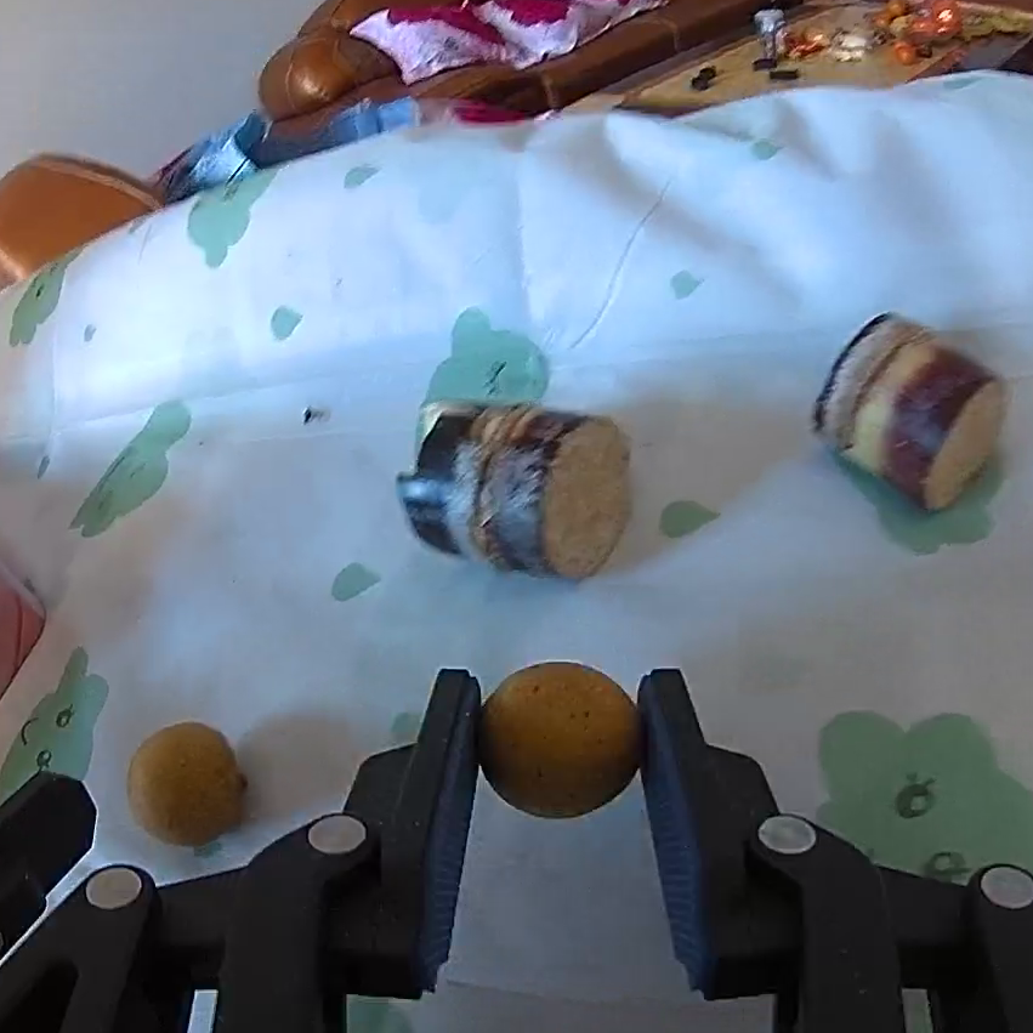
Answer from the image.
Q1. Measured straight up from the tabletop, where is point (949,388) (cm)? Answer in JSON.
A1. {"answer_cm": 3.2}

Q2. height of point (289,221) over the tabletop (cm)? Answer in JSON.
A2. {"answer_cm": 5.2}

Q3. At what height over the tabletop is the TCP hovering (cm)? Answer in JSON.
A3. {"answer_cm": 1.8}

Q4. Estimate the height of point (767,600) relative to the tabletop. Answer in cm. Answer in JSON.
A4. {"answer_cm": 0.0}

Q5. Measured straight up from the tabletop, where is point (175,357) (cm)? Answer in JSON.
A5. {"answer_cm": 2.0}

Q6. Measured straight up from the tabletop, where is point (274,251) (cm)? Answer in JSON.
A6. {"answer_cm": 4.5}

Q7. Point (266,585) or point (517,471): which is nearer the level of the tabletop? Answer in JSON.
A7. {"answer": "point (266,585)"}

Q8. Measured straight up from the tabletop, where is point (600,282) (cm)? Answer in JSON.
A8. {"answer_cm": 2.5}

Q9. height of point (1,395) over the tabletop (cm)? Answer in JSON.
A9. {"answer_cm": 2.5}

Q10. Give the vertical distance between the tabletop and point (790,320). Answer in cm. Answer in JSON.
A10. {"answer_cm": 1.7}

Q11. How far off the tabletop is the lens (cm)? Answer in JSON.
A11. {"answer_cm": 13.2}

